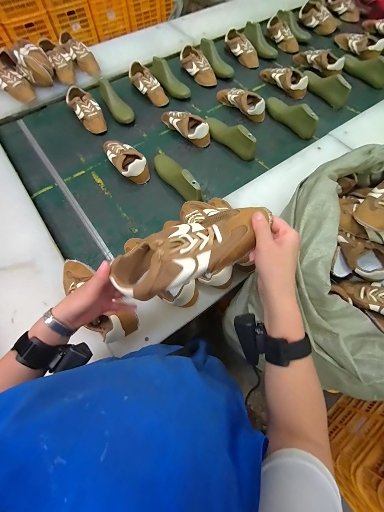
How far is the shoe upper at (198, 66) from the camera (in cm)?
104.8
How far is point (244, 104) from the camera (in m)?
0.90
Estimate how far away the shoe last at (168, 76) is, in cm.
99.8
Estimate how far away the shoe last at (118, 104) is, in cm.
91.5
